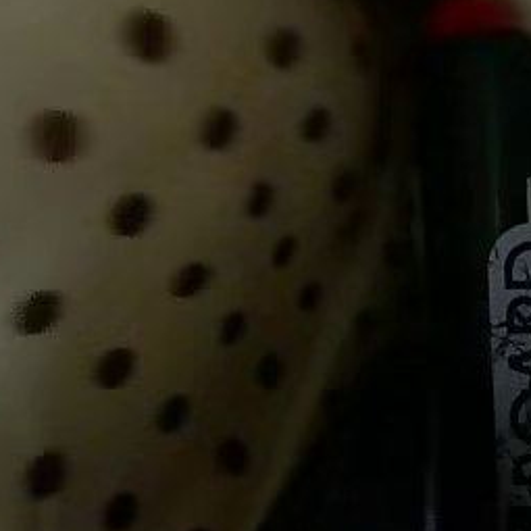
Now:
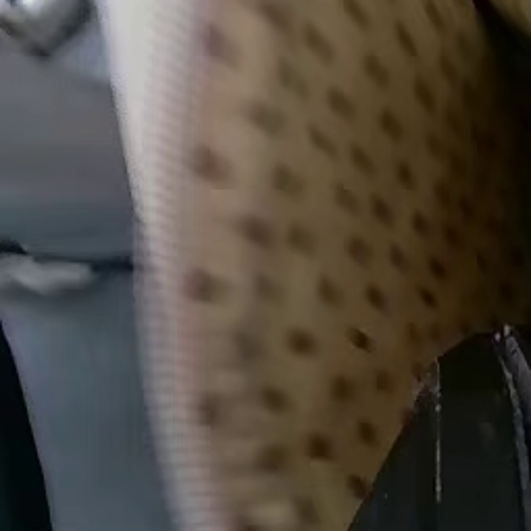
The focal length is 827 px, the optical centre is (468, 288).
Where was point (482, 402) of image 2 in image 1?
moved
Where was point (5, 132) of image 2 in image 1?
out of view
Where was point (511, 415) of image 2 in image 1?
moved
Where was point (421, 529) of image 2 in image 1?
on the gripper
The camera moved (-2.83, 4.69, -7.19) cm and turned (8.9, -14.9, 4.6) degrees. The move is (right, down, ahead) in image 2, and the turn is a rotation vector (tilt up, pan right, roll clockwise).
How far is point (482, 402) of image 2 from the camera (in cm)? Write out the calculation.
Match in image 1: it moved, so can't triangulate
Depth: about 7.2 cm
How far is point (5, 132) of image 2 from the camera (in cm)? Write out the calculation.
Match in image 1: out of view, so can't triangulate
Depth: about 40.0 cm
